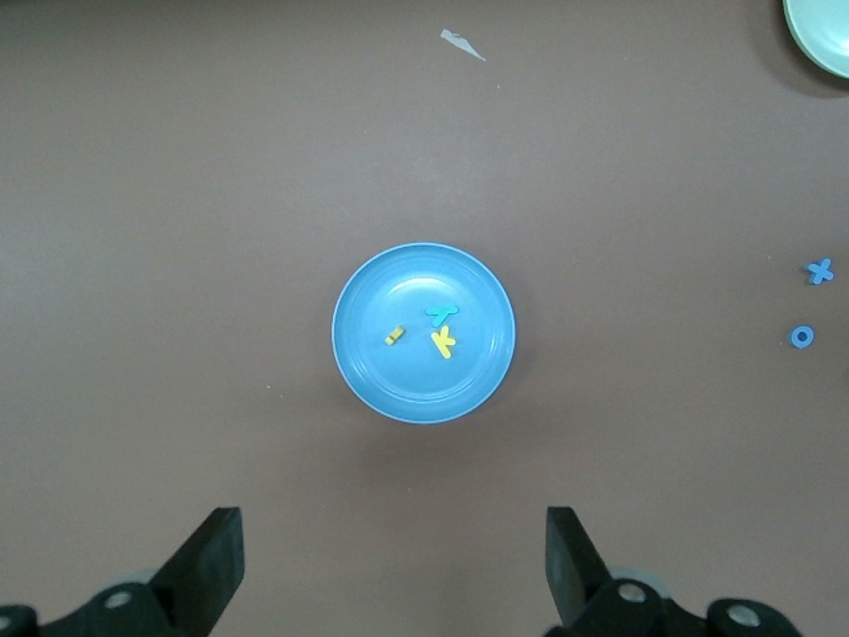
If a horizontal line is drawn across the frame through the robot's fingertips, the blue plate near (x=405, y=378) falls above it.
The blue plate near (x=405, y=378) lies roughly 41.1 cm from the fingertips.
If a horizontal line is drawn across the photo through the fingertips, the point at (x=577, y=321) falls above it.
